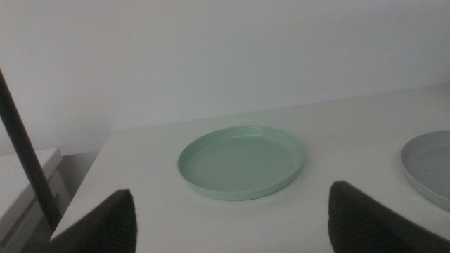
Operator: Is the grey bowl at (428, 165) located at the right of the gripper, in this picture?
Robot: yes
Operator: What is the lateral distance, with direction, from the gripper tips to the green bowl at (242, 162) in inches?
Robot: 0.9 inches right
